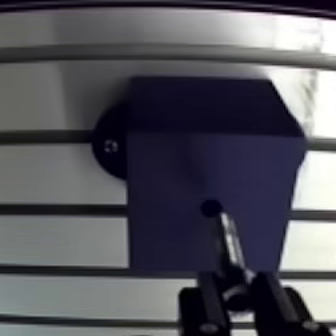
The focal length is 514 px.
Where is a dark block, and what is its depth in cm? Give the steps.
Pixel: (186, 132)
Edge pixels: (122, 173), (296, 178)
Apparent size = sqrt((296 - 122)^2 + (178 - 173)^2) = 174 px
Physical size ≈ 7.6 cm
Distance = focal length * physical size / apparent size = 514 * 7.6 / 174 = 22.5 cm
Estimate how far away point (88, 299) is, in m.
0.36
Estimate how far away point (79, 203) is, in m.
0.31
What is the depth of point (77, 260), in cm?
34.0
